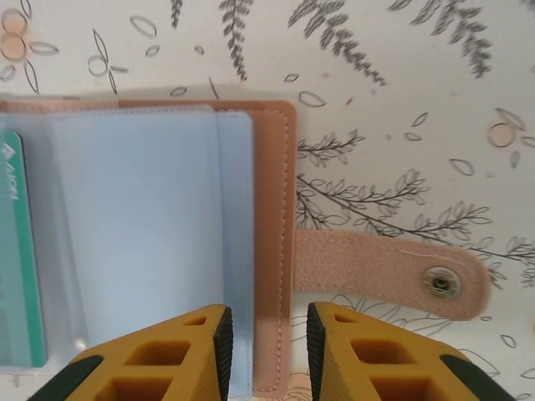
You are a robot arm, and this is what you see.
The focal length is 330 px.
From what the wrist cam shows, up or down to be dead-on the card holder located at (272, 168)?
Answer: up
If the hand keeps moving straight where it points, how far until the fingertips are level with the card holder located at (272, 168), in mm?
Answer: 31
